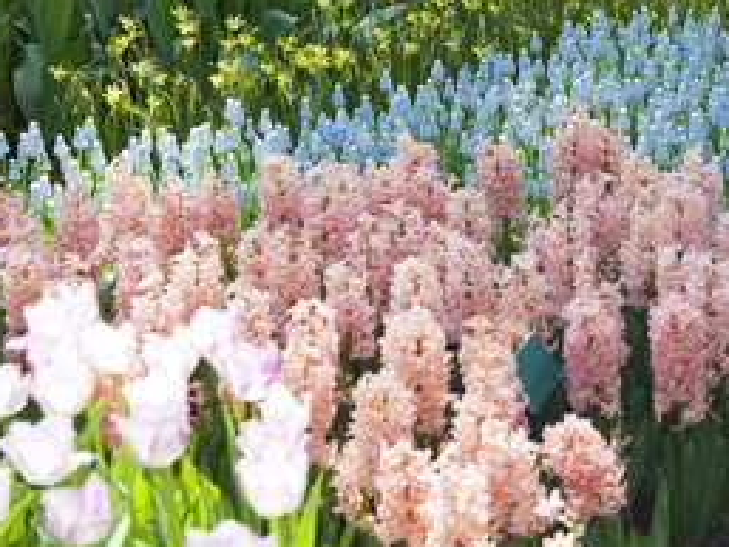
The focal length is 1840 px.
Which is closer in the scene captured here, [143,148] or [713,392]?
[713,392]

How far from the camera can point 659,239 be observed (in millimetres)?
2852

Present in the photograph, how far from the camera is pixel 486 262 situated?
2680 millimetres

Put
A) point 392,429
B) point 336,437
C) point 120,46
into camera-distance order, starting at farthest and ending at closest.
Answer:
point 120,46 > point 336,437 > point 392,429

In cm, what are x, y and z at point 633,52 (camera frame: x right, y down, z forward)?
(61, -50, 414)

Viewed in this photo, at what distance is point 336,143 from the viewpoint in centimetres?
372

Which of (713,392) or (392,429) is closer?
(392,429)

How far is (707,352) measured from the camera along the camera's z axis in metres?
2.59

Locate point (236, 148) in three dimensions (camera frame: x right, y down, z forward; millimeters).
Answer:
(-241, -241, 3602)

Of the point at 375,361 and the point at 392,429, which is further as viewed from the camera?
the point at 375,361

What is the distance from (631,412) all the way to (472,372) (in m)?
0.62

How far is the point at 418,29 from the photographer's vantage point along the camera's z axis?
4607 mm

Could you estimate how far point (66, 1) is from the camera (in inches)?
174

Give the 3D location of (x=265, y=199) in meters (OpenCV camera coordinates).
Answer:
(-0.16, -0.12, 3.03)

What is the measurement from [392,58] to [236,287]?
6.83 feet

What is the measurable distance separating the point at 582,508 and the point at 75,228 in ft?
3.80

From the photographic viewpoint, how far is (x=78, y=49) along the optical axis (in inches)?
177

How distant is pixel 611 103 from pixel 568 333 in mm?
1412

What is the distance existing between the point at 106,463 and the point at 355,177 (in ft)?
3.02

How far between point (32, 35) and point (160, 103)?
61 cm

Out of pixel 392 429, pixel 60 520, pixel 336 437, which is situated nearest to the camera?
pixel 60 520

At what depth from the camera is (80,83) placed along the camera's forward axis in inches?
171

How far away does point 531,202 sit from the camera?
11.2ft
